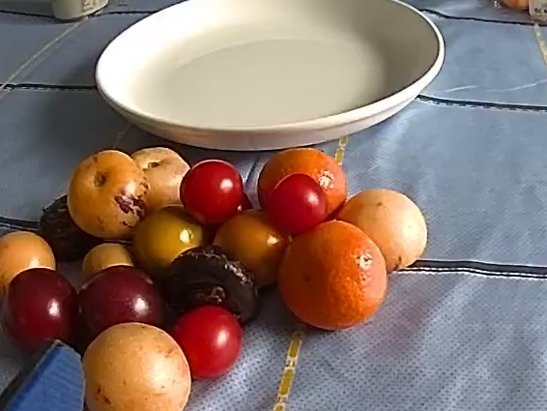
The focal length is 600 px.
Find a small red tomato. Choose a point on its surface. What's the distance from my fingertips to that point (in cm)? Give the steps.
Where the fingertips would meet: pixel (330, 343), depth: about 12.9 cm
Small red tomato: pixel (207, 339), depth: about 23.7 cm
Forward = object depth - fingertip depth = 23.7 - 12.9 = 10.8 cm
Right of the fingertips: about -5.0 cm
Down from the fingertips: about 3.0 cm
Straight-line distance = sqrt(forward^2 + right^2 + down^2) = sqrt(10.8^2 + (-5.0)^2 + 3.0^2) = 12.3 cm
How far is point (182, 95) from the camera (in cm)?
43.4
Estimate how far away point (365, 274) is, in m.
0.25
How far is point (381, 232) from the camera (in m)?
0.28
